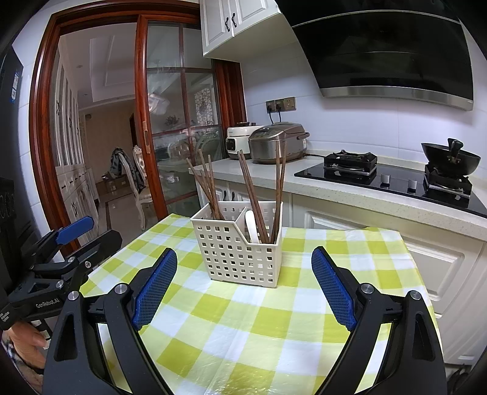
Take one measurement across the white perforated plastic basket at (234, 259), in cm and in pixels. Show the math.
Real size ≈ 16.1 cm
Edge pixels: (234, 282), (237, 201)
Size in pixels = √((237 - 234)² + (282 - 201)²) = 81 px
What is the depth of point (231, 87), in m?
1.398
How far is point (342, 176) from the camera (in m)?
0.625
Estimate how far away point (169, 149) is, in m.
1.252
